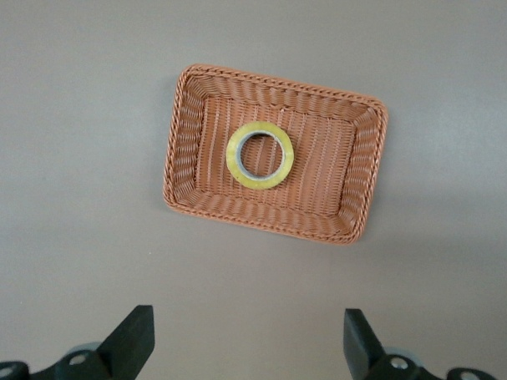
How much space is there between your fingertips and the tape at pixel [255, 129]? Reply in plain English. The separation between the fingertips and the tape at pixel [255, 129] measures 42.2 cm.
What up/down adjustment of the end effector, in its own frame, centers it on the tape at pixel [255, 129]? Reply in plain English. The gripper's vertical error to the tape at pixel [255, 129], expressed in its own frame, is 15.4 cm up.
